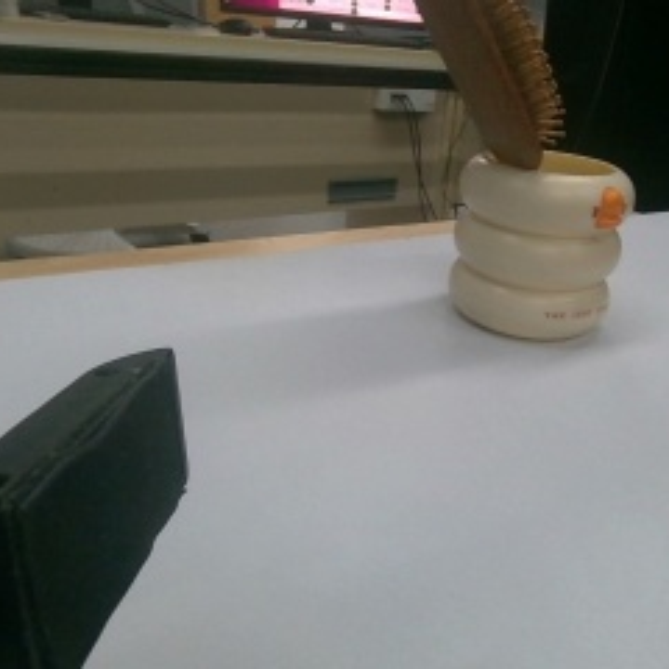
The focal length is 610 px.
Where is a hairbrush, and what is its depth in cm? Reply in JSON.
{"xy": [486, 40], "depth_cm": 28.5}
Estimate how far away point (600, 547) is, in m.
0.219
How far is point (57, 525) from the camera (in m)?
0.062
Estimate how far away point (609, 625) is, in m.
0.189
